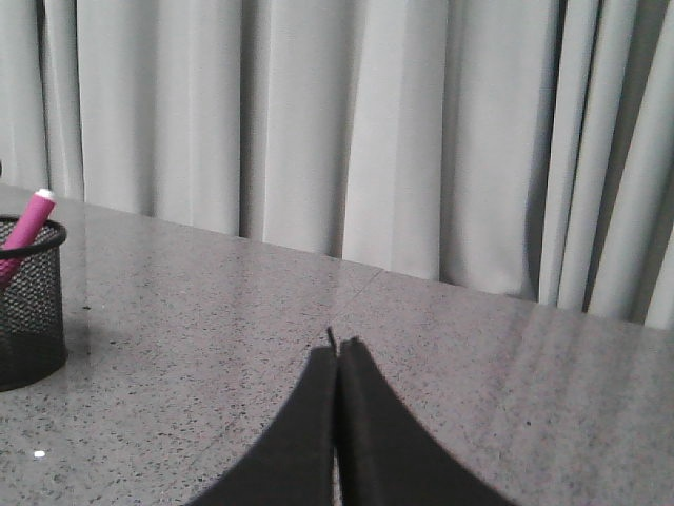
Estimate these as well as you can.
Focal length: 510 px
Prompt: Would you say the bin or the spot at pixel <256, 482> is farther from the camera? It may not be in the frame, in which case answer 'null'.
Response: The bin is the more distant one.

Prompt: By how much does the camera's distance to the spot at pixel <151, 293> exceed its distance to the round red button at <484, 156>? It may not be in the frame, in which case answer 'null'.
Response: null

